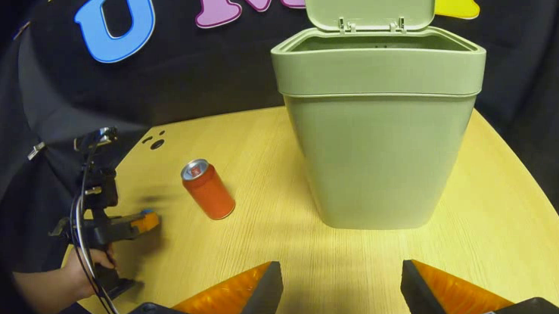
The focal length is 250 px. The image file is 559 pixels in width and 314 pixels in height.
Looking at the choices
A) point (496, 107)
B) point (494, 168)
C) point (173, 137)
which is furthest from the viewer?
point (173, 137)

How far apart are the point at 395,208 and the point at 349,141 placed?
0.134 metres

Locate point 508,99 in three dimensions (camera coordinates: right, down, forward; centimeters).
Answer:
(65.4, -21.0, 46.2)

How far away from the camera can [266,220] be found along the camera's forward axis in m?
0.409

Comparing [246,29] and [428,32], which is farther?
[246,29]

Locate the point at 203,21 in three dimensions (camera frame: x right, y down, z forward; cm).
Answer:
(-20.7, -36.1, 48.1)

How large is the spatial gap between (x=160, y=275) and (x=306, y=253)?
0.920 feet

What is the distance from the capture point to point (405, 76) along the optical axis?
0.164 meters

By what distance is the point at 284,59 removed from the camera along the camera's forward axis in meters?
0.192

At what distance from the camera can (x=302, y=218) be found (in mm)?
392

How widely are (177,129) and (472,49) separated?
0.870 meters

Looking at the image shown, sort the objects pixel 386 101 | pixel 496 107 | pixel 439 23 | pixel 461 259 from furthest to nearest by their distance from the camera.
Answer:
pixel 496 107, pixel 439 23, pixel 461 259, pixel 386 101

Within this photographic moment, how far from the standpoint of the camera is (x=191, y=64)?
1.973 feet

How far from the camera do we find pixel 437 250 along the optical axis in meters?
0.265

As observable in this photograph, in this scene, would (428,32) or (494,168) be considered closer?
(428,32)

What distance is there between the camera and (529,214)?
23.1 centimetres

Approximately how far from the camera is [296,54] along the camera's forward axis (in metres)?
0.183

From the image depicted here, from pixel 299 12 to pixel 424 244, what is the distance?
1.824 feet

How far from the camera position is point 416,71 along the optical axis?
0.157 meters

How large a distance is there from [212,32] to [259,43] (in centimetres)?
12.6

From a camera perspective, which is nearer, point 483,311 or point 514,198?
point 483,311

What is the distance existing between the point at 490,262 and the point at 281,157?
465mm

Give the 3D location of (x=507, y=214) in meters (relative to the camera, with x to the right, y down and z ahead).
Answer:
(0.358, 0.106, 0.252)
